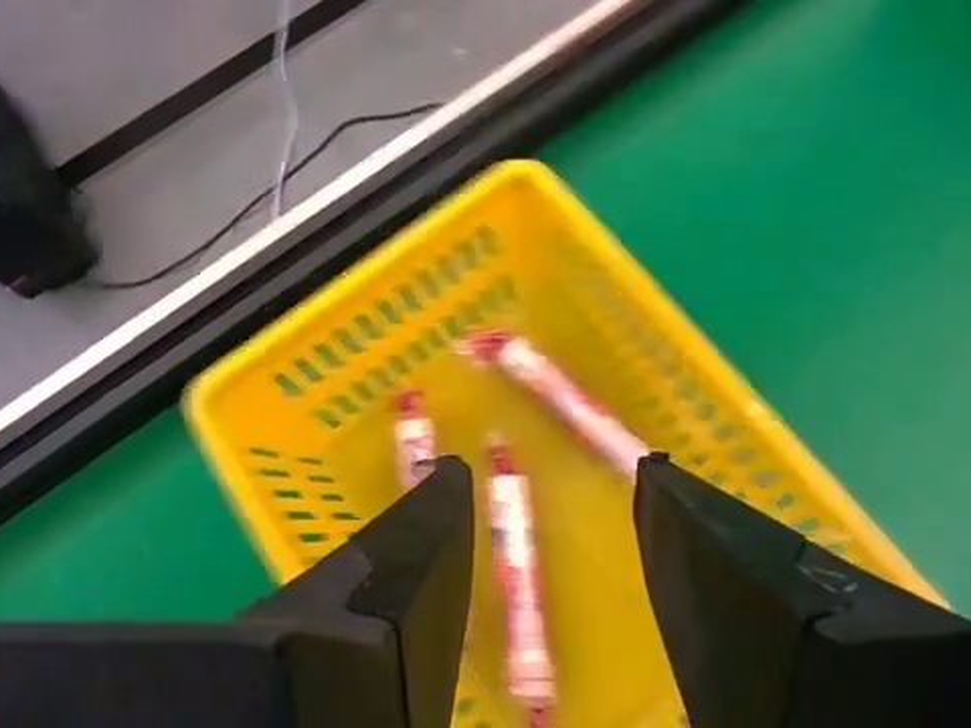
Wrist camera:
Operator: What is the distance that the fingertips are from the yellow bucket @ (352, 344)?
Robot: approx. 9.7 centimeters
